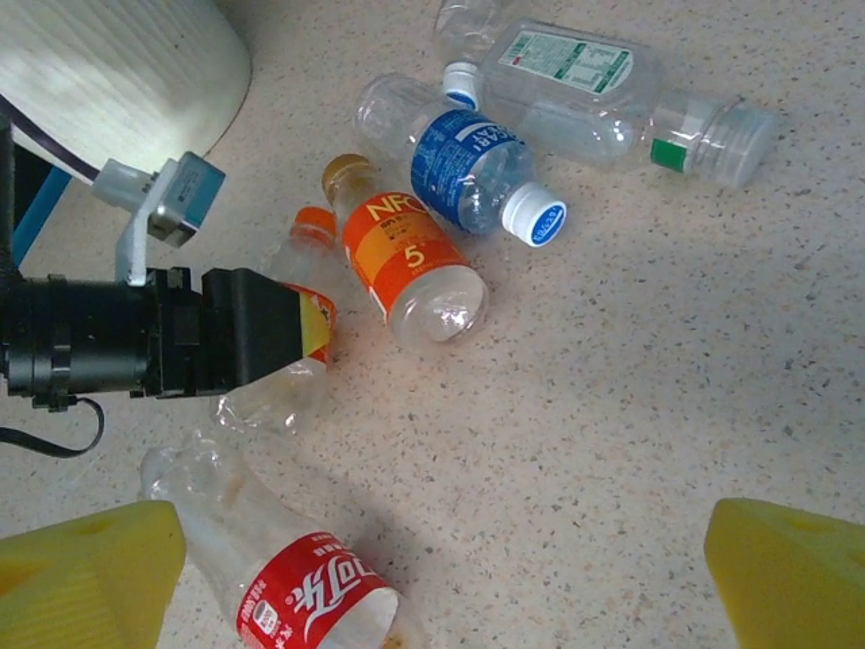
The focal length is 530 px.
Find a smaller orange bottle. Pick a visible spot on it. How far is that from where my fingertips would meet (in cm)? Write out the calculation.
Where the fingertips would meet: pixel (442, 526), depth ≈ 9.3 cm
Smaller orange bottle: pixel (430, 296), depth ≈ 28.1 cm
Ahead = object depth − fingertip depth = 28.1 − 9.3 = 18.8 cm
Right of the fingertips ≈ -0.4 cm
Down from the fingertips ≈ -5.2 cm
Total distance = √(ahead² + right² + down²) = √(18.8² + (-0.4)² + (-5.2)²) = 19.5 cm
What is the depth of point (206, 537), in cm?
27.6
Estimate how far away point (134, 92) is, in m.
0.436
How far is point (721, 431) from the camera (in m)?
0.246
